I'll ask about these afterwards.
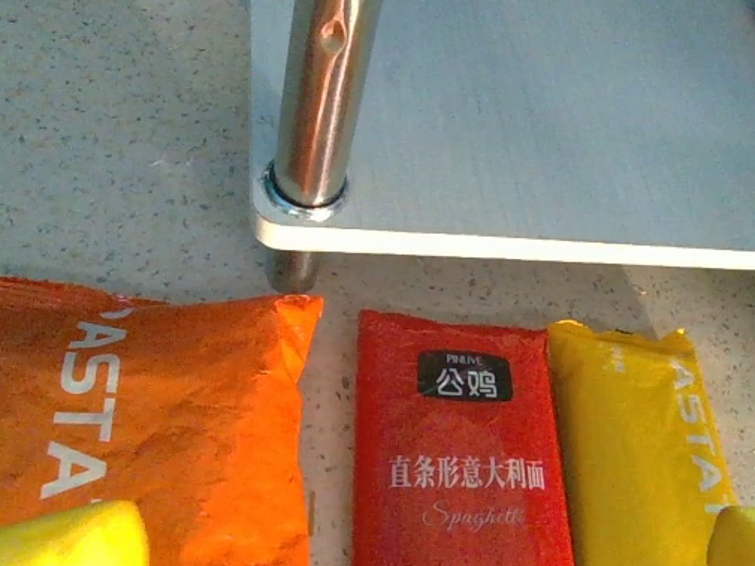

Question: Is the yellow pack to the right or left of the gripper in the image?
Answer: right

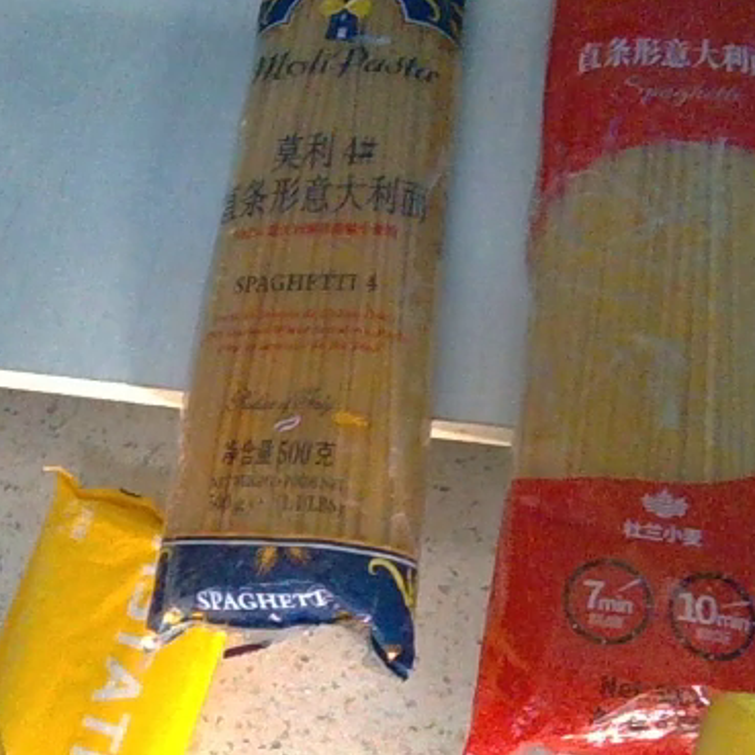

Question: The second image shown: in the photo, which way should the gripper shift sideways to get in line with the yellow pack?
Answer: left

